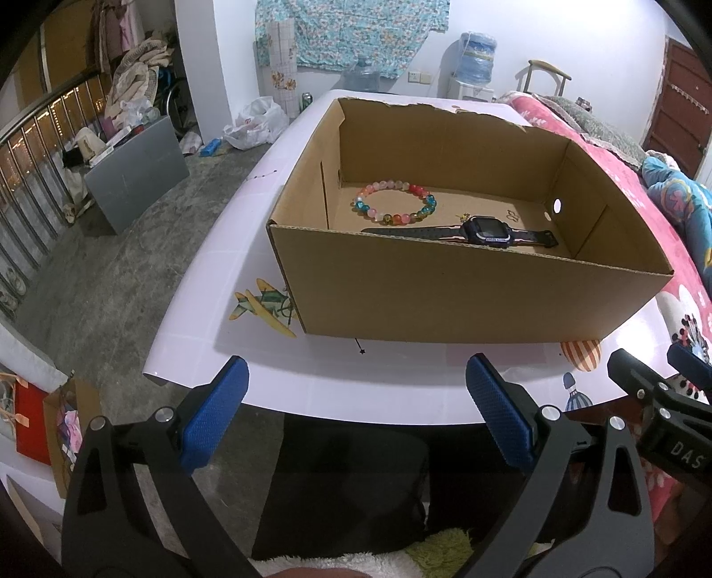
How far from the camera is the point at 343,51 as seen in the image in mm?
1405

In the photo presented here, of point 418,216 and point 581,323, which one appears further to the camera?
point 418,216

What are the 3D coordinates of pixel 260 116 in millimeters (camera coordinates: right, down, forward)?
(-585, -997, 1346)

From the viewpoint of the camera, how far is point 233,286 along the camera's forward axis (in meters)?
0.23

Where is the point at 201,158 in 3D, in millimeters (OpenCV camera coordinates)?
(-978, -780, 1374)

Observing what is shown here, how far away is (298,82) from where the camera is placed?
1.59m

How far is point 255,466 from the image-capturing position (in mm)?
517

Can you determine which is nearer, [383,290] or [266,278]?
[383,290]

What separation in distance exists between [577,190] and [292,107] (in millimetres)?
1958

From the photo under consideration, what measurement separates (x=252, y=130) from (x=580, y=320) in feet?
5.37

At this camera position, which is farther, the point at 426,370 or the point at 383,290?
the point at 426,370

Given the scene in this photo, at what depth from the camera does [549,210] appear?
11.77 inches

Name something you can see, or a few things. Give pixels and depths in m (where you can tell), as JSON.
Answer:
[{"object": "water dispenser", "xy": [476, 62]}, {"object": "white patterned table", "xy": [209, 285], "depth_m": 0.234}, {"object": "black strap", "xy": [487, 232], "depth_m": 0.253}, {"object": "grey board", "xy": [134, 178], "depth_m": 0.928}, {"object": "open cardboard box", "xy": [467, 296], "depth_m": 0.147}]

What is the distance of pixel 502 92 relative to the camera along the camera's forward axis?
1.50 meters

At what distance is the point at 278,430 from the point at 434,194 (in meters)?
0.61

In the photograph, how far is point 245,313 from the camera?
0.712ft

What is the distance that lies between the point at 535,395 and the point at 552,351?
0.05m

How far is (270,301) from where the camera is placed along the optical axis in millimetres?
225
